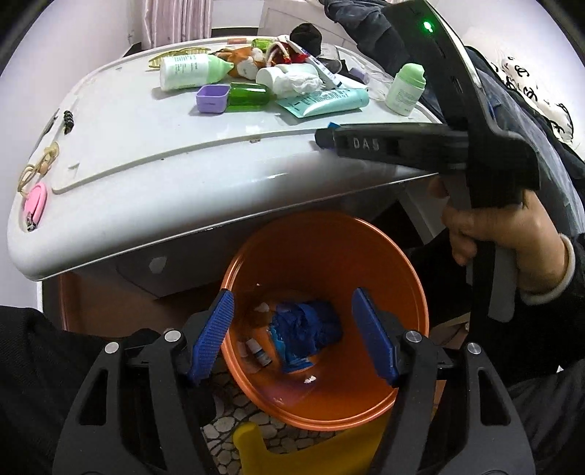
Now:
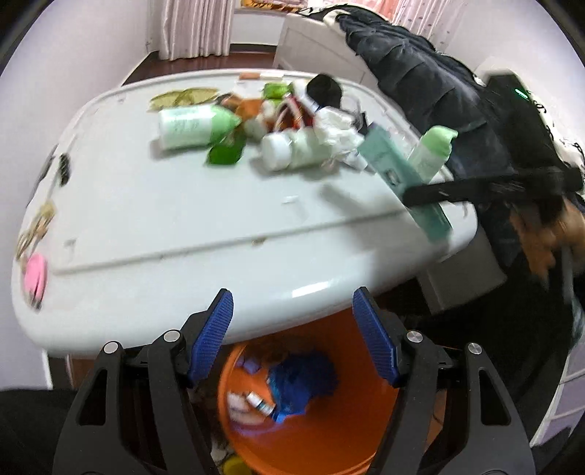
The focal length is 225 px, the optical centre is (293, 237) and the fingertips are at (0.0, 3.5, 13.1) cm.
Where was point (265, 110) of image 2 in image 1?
[255, 54]
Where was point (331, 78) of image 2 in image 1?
[311, 24]
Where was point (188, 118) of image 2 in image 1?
[187, 62]
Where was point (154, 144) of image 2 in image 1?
[155, 90]
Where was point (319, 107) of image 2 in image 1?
[302, 48]
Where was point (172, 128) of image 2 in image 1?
[173, 70]
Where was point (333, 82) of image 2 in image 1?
[312, 27]
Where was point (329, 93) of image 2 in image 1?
[309, 36]
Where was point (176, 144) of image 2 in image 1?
[176, 85]
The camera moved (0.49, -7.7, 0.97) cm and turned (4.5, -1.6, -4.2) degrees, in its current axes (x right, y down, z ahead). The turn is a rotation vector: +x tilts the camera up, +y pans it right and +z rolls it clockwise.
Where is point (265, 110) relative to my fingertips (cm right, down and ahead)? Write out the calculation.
Same point in image 1: (255, 54)
Lens distortion: too large to triangulate
Estimated depth ≈ 22.3 cm
Right of the camera ≈ -3.1 cm
Down from the camera ≈ -14.3 cm
From the fingertips = (right, down, depth) − fingertips = (-3.1, -14.3, 22.3) − (0.0, 3.5, 13.1) = (-3.1, -17.8, 9.2) cm
If I closed now, would that point be between the fingertips? no
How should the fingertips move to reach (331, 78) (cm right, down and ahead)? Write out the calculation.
Same point in image 1: (311, 24)
Lens distortion: too large to triangulate
Estimated depth ≈ 20.7 cm
Right of the camera ≈ 4.4 cm
Down from the camera ≈ -18.1 cm
From the fingertips = (right, down, depth) − fingertips = (4.4, -18.1, 20.7) − (0.0, 3.5, 13.1) = (4.4, -21.6, 7.6) cm
If I closed now, would that point be between the fingertips? no
